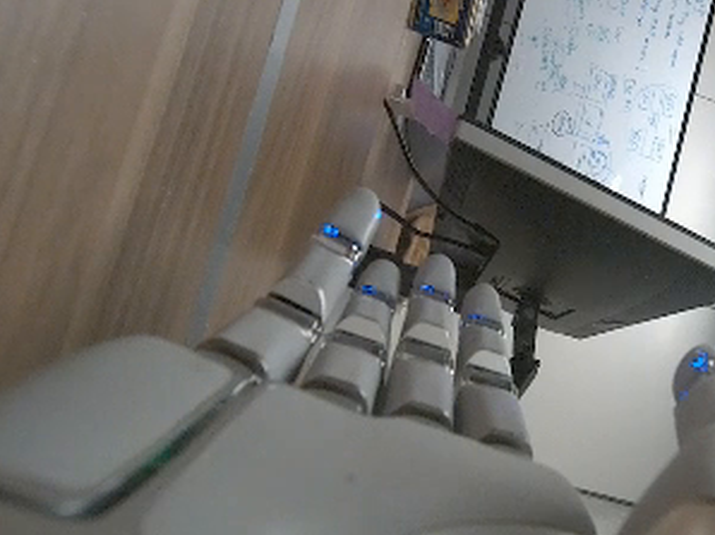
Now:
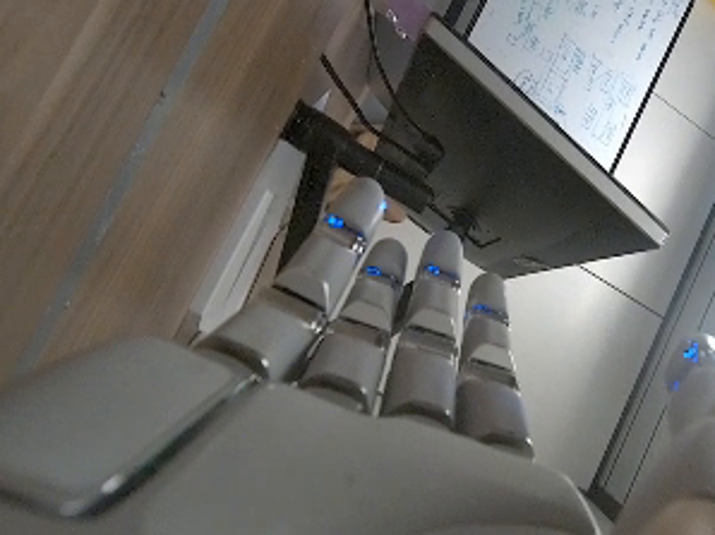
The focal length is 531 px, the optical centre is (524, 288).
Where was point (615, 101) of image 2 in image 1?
[658, 115]
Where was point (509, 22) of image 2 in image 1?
[535, 71]
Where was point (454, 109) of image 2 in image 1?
[499, 200]
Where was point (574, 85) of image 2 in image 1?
[612, 111]
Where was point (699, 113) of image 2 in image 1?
out of view
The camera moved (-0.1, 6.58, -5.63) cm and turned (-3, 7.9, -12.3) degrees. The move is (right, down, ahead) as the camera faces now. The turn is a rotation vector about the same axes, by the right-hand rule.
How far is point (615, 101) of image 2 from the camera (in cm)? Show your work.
In image 1: (658, 115)
Lens distortion: small, but non-square pixels can throw off triangulation
Depth by eye ≈ 218.6 cm
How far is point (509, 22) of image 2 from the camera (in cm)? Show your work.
In image 1: (535, 71)
Lens distortion: small, but non-square pixels can throw off triangulation
Depth by eye ≈ 205.2 cm
